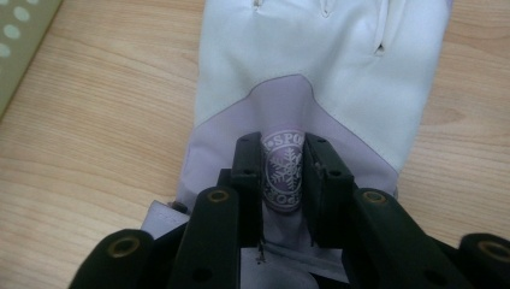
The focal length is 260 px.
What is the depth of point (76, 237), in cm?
16.5
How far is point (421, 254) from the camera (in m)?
0.050
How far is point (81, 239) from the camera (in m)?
0.164
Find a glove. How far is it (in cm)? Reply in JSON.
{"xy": [296, 90], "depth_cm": 10.9}
